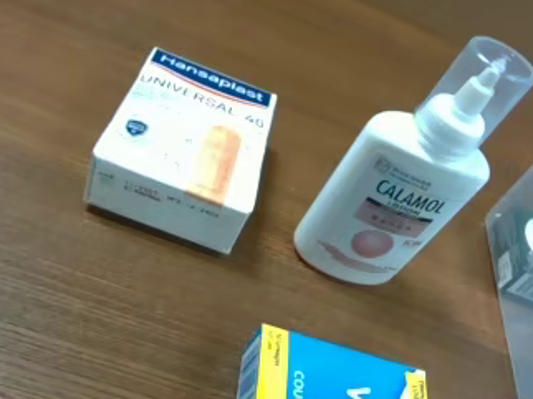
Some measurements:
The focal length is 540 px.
Q: Estimate the white Hansaplast box near (177, 156)'s real width, not how big it looks in the image. Measure in inches. Leave out the unit.
A: 3.1
Q: Let me know the length of the Calamol bottle near (409, 174). Measure in inches. Leave out the unit.
A: 5.5
Q: What's the camera's distance to the white Hansaplast box near (177, 156)? Measure in inches. Leave out the unit.
A: 10.4
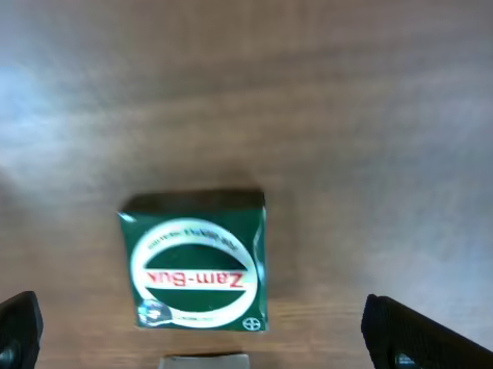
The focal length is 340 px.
Q: Estimate the dark green ointment box near (193, 232)'s real width, not how big it looks in the image. Measure in inches. Leave out the unit.
A: 2.4
Q: What's the camera's distance to the dark green ointment box near (193, 232)? Measure in inches. Leave out the unit.
A: 5.7
